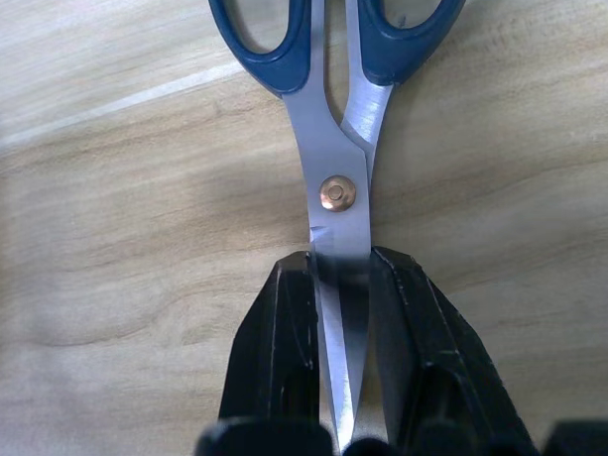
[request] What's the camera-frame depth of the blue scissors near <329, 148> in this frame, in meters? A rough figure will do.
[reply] That's 0.11 meters.
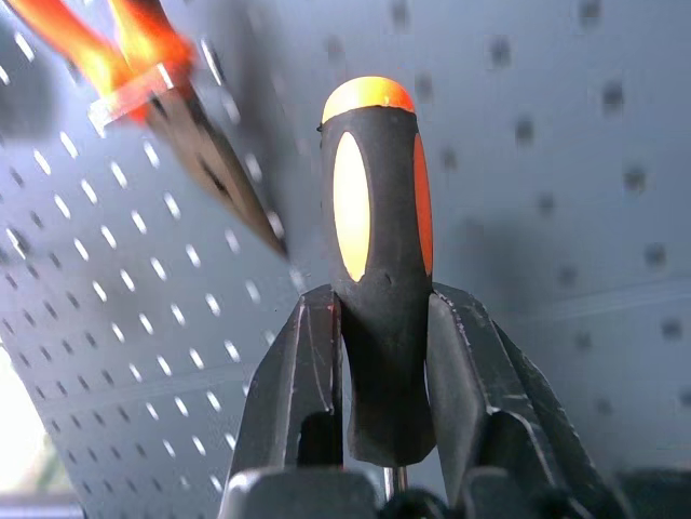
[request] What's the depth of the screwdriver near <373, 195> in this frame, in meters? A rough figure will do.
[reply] That's 0.08 meters.
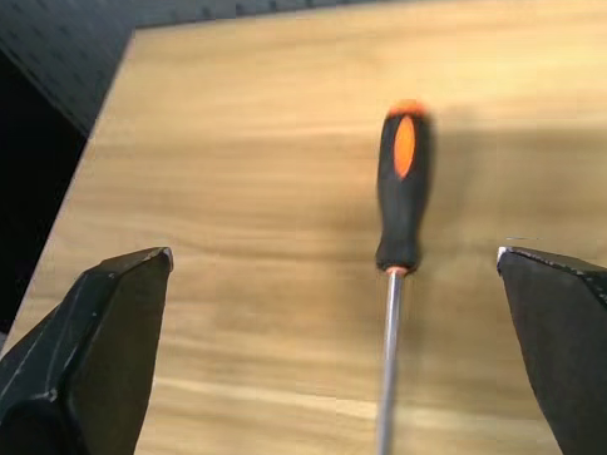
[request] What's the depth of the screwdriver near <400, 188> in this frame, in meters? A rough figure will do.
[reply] That's 0.22 meters.
